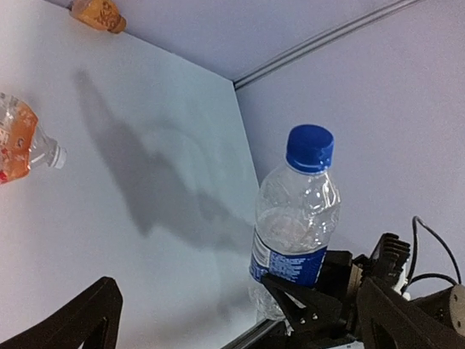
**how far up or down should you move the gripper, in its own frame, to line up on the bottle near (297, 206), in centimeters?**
down 3.1

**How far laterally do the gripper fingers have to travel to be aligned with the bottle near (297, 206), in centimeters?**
right 4.0

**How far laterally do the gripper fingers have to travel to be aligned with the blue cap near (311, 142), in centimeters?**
right 4.4

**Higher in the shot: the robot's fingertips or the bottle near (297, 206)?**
the bottle near (297, 206)

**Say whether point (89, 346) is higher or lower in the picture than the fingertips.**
lower

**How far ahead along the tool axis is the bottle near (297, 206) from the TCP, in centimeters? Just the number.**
9.8

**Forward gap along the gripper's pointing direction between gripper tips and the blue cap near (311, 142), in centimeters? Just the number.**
9.9

